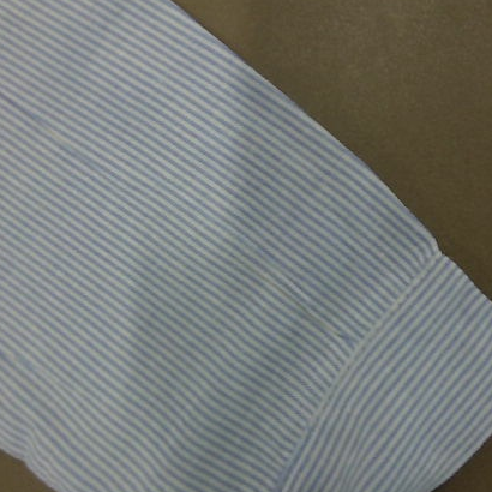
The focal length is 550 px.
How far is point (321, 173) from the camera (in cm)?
16.0
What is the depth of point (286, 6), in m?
0.163
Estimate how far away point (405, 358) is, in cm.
15.6
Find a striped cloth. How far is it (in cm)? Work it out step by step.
Pixel: (183, 306)
Opposite edges: (1, 448), (289, 101)
Size in pixels = sqrt((289 - 1)^2 + (448 - 101)^2) = 451 px
Actual size: about 13.5 cm
Distance = focal length * actual size / size in pixels = 550 * 13.5 / 451 = 16.5 cm
